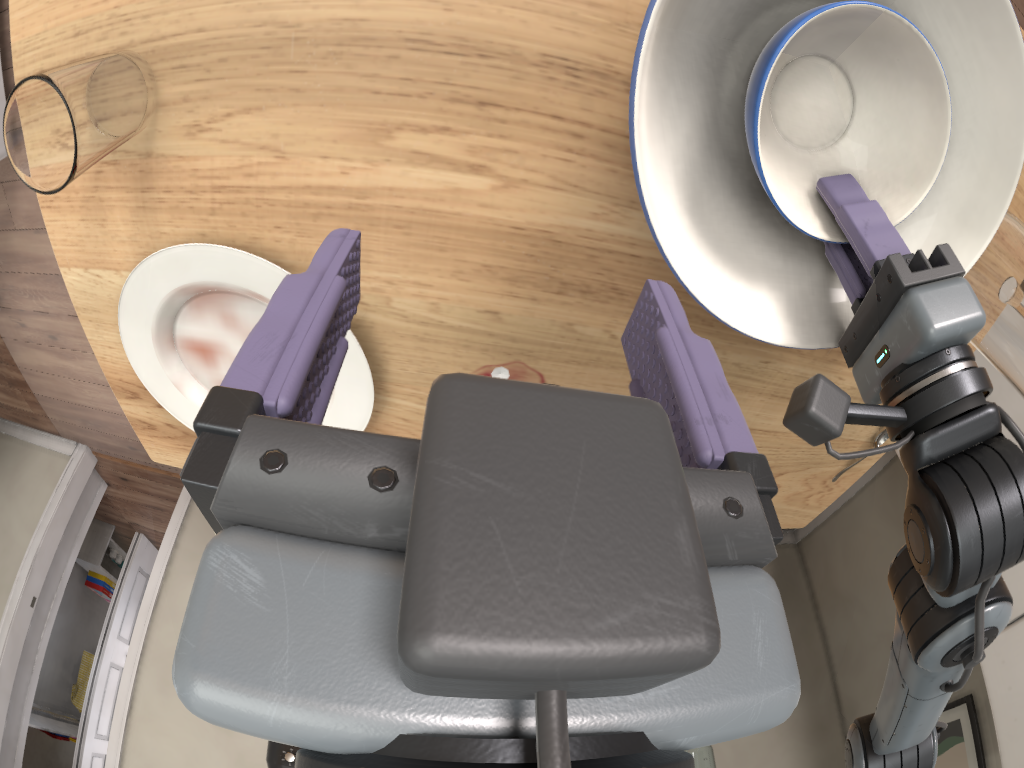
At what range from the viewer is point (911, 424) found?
17.3cm

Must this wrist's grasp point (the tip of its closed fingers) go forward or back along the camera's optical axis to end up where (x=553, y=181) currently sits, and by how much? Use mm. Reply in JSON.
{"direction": "forward", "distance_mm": 135}

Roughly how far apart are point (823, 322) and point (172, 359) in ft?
1.842

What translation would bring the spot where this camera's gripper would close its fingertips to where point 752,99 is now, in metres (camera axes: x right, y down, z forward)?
(0.125, -0.110, 0.029)

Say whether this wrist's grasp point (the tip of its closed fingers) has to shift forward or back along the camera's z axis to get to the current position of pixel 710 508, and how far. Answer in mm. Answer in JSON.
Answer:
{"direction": "back", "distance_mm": 79}

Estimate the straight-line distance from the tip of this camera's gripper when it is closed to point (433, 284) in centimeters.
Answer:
20.6

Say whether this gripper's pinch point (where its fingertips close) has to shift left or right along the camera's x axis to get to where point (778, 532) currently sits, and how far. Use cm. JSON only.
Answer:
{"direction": "right", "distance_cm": 6.2}

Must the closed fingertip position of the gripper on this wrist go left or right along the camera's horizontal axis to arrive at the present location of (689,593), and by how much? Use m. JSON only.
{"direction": "right", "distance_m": 0.021}

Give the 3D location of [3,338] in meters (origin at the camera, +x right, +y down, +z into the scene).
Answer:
(-2.377, -0.213, 1.250)

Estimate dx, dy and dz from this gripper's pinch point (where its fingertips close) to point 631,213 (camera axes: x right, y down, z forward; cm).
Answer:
(8.7, -8.6, 15.1)

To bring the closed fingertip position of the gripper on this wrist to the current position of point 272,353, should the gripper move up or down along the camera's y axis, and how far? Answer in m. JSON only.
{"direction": "down", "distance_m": 0.026}

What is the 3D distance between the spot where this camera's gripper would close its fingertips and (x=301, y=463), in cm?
10.3

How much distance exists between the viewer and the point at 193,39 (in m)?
0.197

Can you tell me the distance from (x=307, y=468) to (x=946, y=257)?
0.285 meters

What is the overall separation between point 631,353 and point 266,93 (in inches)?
10.95

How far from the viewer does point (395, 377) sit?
418 millimetres

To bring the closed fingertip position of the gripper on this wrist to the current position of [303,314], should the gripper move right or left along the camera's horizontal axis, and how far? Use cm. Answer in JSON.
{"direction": "left", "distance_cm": 4.7}

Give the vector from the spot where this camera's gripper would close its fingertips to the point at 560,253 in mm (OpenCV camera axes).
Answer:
(39, -62, 175)

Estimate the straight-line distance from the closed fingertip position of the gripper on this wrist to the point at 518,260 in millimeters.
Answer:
188

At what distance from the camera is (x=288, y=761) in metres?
0.903
